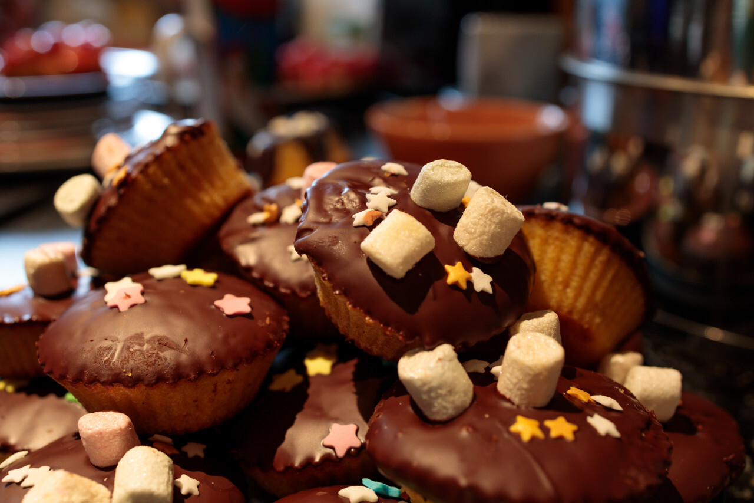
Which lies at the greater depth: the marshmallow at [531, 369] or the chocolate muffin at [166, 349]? The chocolate muffin lies farther out.
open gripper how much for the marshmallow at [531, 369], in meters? 0.014 m
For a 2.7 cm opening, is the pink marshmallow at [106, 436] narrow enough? Yes
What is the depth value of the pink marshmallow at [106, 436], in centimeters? Roughly 20.2 cm from the viewpoint.
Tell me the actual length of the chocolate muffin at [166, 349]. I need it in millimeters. I'd put the chocolate muffin at [166, 349] at 72 mm.
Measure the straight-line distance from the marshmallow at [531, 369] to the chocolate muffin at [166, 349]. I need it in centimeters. Somewhere around 10.3 cm.
